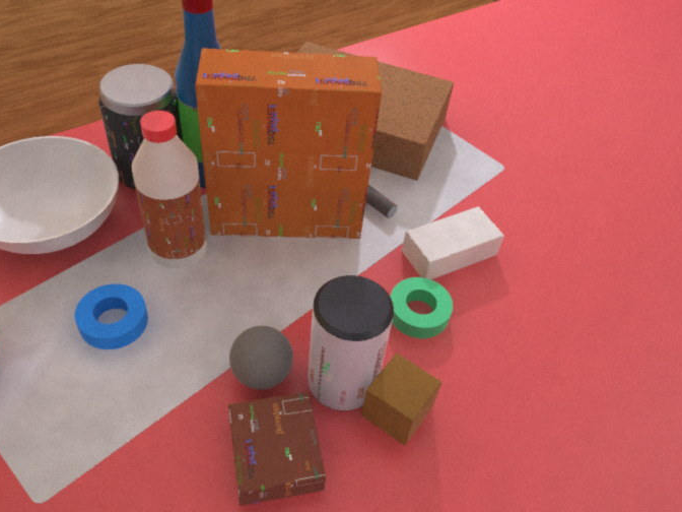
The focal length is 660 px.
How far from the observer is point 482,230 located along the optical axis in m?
0.729

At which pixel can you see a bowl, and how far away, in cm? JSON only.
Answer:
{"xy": [37, 194], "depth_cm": 75.0}

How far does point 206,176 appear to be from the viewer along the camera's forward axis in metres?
0.670

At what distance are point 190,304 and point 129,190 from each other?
0.185 metres

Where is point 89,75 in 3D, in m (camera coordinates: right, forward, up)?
(-0.442, 1.172, 0.317)

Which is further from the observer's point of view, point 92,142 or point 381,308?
point 92,142

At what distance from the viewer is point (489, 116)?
92.3 cm

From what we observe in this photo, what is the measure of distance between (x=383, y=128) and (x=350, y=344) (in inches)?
13.84

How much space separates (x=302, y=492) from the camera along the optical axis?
551 millimetres

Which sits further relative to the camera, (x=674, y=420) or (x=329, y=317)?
(x=674, y=420)

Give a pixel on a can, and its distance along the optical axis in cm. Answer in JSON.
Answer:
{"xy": [347, 339], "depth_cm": 51.9}

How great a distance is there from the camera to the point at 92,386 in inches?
23.83

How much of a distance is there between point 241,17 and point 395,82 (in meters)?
0.540

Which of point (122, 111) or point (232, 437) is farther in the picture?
point (122, 111)

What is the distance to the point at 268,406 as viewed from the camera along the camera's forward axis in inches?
22.62

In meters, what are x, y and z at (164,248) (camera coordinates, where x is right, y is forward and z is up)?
(-0.180, 0.679, 0.008)

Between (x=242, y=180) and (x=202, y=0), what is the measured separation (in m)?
0.173

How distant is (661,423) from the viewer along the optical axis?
625 millimetres

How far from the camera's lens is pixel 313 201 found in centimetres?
70.3
